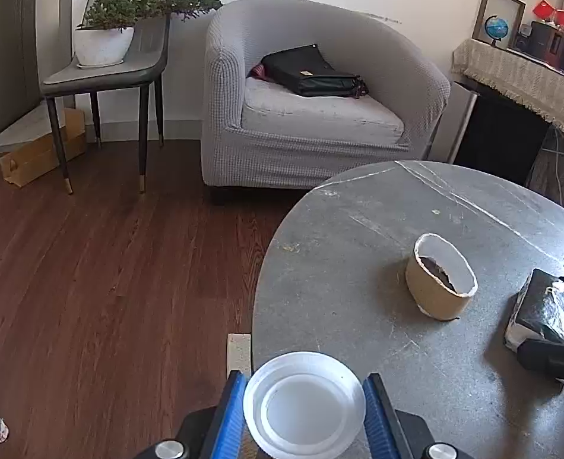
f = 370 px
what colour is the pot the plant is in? white
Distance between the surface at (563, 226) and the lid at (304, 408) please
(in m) About 0.382 meters.
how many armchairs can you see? there is one armchair.
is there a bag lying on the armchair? yes, there's a bag on the armchair seat.
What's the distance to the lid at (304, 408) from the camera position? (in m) About 0.111 meters.
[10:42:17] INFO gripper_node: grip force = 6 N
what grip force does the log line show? 6 N
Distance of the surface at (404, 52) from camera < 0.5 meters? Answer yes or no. No.
